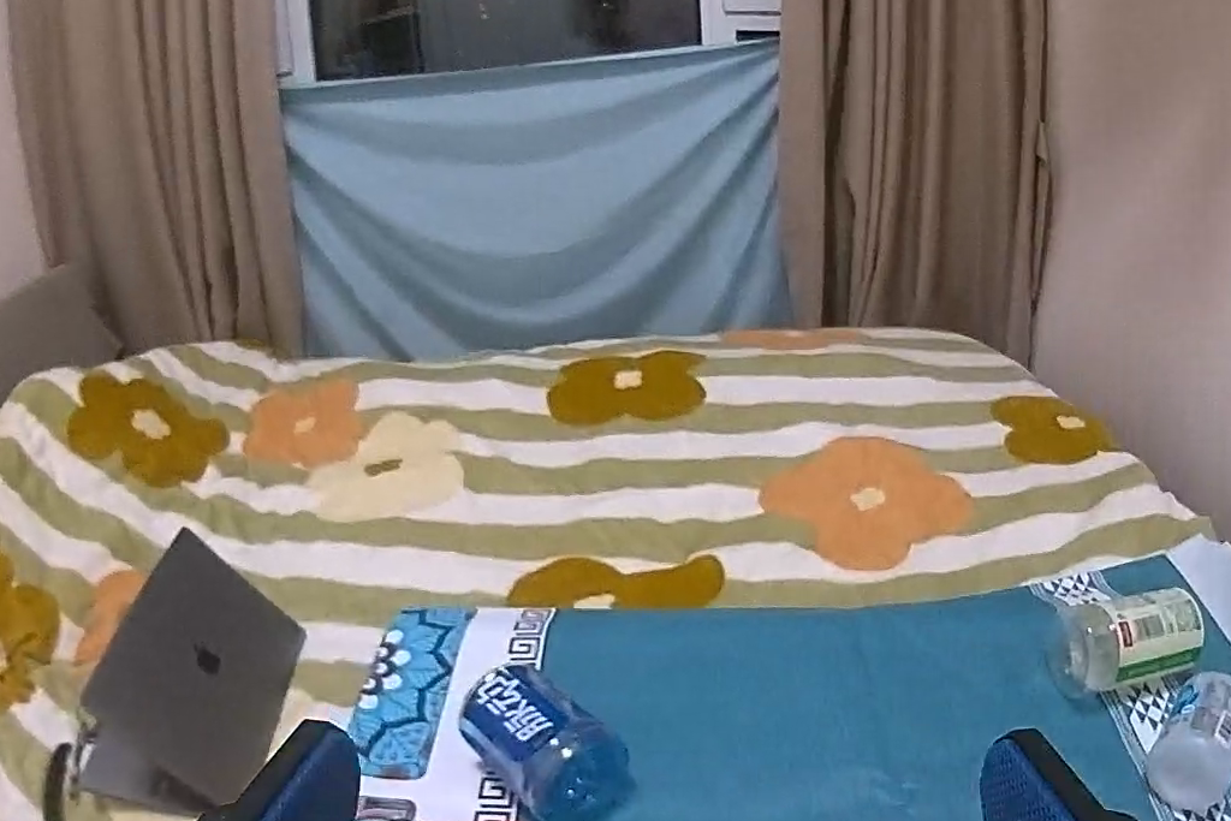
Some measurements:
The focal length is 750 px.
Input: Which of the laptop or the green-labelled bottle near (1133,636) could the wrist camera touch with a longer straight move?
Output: the laptop
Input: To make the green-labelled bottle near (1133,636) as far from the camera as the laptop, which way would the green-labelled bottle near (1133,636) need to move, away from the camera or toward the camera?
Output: away from the camera
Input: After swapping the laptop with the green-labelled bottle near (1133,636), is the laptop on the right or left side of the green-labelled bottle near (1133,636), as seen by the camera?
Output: right
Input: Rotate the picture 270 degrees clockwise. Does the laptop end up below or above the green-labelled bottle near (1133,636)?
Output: below
